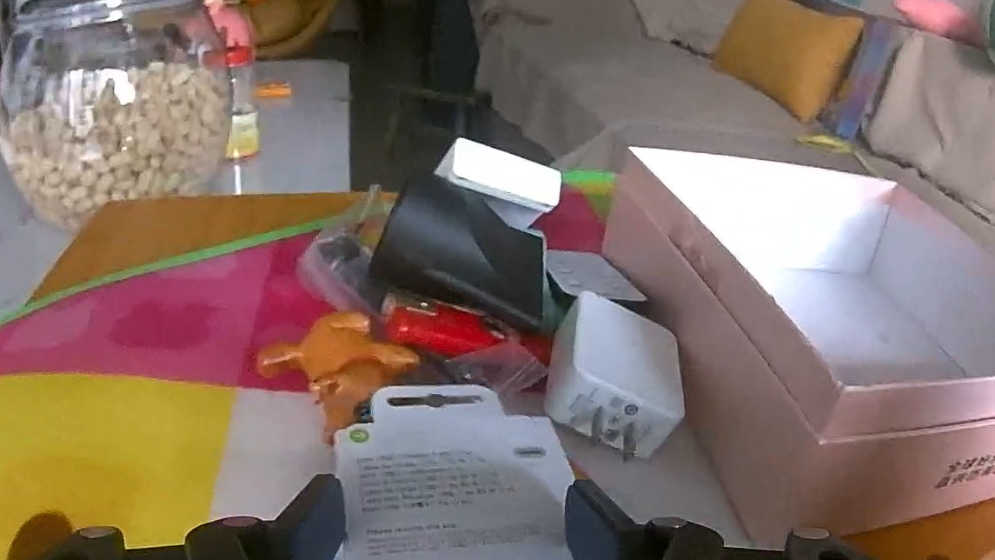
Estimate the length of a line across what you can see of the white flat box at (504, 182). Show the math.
Actual size: about 5.1 cm
Endpoints: (446, 153), (554, 207)
Size in pixels = sqrt((554 - 446)^2 + (207 - 153)^2) = 121 px
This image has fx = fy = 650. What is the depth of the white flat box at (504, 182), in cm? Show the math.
Depth = focal length * actual size / size in pixels = 650 * 5.1 / 121 = 27.4 cm
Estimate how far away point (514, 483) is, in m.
0.18
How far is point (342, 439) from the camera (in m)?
0.19
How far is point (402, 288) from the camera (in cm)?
24.9
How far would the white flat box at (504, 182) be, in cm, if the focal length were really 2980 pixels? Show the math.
Depth = focal length * actual size / size in pixels = 2980 * 5.1 / 121 = 125.6 cm
